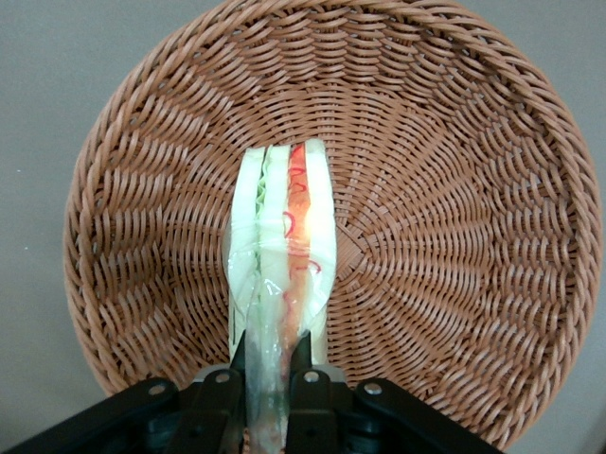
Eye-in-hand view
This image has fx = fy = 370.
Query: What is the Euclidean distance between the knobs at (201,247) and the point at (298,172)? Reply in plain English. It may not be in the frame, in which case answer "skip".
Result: skip
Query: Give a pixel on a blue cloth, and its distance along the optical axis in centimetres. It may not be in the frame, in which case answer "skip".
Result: skip
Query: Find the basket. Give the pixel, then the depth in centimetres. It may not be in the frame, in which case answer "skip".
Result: (454,190), 23.8 cm
